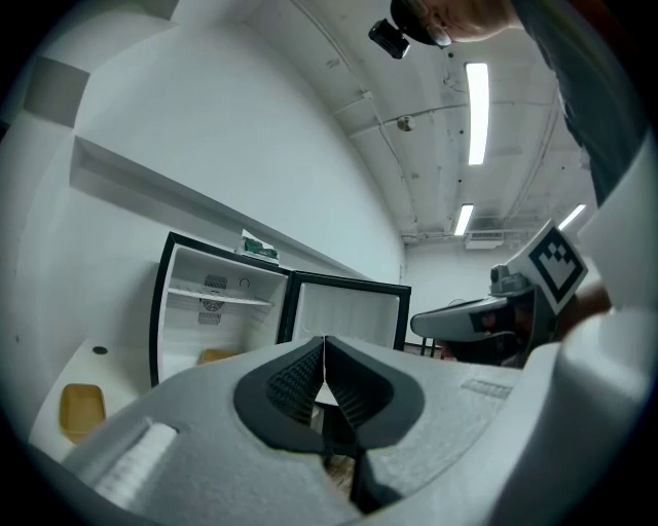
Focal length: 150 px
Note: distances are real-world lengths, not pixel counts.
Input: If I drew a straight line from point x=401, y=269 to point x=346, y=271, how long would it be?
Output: 276 centimeters
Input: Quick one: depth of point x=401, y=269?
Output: 384 centimeters
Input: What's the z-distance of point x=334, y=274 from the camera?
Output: 154 centimeters
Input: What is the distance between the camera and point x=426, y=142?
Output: 161 centimeters
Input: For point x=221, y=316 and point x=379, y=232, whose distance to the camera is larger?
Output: point x=379, y=232
